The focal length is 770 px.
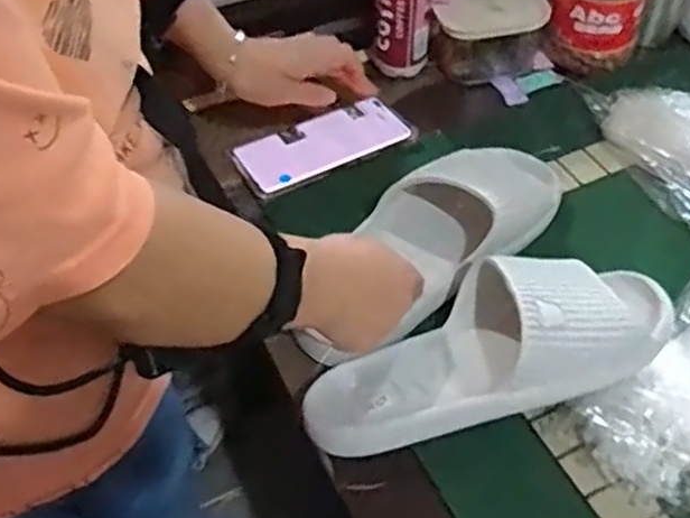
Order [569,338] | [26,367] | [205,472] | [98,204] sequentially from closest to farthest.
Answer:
[98,204], [26,367], [569,338], [205,472]

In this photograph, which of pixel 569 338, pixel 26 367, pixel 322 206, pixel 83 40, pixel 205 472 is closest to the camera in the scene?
pixel 83 40

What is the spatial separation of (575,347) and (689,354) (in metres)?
0.105

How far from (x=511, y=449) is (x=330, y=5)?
0.466 m

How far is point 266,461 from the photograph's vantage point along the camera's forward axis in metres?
1.160

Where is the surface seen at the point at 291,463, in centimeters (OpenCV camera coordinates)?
(-8.0, 30.9, 115.6)

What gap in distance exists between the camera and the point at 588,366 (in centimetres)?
49.3

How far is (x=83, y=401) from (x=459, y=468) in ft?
0.819

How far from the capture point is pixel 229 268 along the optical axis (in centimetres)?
37.9

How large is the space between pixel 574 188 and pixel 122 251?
1.534 feet

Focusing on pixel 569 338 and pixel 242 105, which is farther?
pixel 242 105

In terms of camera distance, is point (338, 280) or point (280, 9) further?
point (280, 9)

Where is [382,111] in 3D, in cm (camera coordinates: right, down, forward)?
(3.6, -14.0, 73.4)

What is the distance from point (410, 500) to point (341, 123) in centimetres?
36.4

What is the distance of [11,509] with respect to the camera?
0.436m

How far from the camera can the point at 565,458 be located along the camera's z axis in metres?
0.514

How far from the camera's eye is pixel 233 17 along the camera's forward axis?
0.711 meters

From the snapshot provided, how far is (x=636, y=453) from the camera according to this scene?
48.1 cm

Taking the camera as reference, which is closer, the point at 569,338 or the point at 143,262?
the point at 143,262

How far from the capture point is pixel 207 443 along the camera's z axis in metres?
1.158

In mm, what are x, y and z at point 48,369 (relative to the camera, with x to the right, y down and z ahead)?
(-160, 60, 413)

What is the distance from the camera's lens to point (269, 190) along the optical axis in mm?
666

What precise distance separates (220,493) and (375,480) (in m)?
0.697
